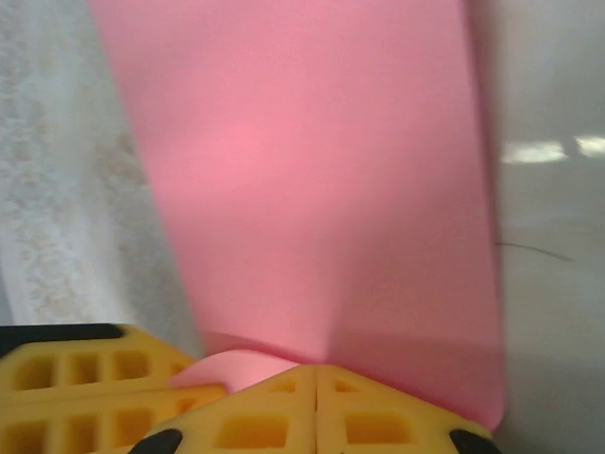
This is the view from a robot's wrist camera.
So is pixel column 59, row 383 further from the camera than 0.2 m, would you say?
nope

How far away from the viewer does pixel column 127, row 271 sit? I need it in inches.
7.1

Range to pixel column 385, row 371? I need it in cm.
8.0

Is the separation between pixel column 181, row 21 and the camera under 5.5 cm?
nope

